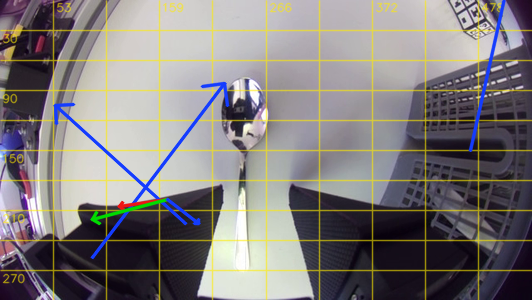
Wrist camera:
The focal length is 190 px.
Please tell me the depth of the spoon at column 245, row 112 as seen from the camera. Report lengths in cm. 12.1 cm
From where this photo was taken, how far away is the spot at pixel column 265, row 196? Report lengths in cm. 12.1 cm
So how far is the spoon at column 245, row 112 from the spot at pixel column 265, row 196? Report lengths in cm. 5.6 cm
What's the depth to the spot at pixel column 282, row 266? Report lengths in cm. 12.2 cm
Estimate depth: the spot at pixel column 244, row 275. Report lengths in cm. 12.3 cm
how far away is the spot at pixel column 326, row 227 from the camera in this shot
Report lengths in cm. 6.7 cm
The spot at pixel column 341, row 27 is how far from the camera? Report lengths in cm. 11.6 cm
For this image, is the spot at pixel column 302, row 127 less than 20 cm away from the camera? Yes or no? Yes
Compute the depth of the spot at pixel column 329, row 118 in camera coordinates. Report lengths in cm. 11.8 cm
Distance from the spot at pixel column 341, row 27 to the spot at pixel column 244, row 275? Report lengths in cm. 20.8 cm
